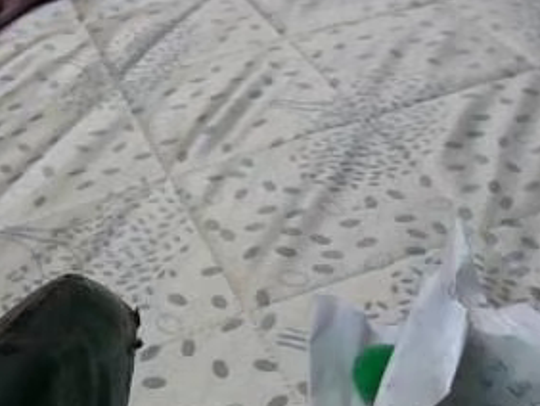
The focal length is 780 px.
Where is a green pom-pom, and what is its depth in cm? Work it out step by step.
Position in the image: (364, 362)
Endpoints: (359, 394), (377, 345)
Span in the image = √((377 − 359)² + (394 − 345)²) = 52 px
Physical span ≈ 1.7 cm
Distance = focal length × physical span ÷ span in the image = 780 × 1.7 ÷ 52 = 25.5 cm
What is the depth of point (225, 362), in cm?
28.4
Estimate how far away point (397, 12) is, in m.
0.478
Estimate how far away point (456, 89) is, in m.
0.406
